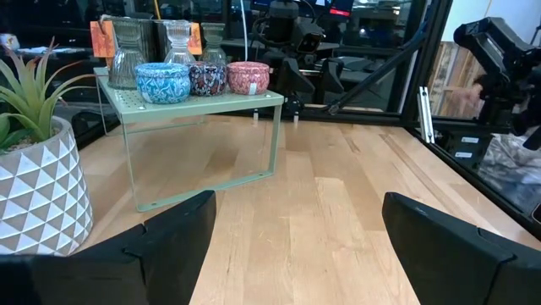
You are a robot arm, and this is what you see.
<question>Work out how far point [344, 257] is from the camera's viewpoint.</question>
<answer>Point [344, 257] sits about 30.9 centimetres away.</answer>
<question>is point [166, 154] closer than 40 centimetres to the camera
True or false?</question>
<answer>false</answer>
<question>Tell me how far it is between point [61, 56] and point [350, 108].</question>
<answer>About 226.0 centimetres, straight-line.</answer>
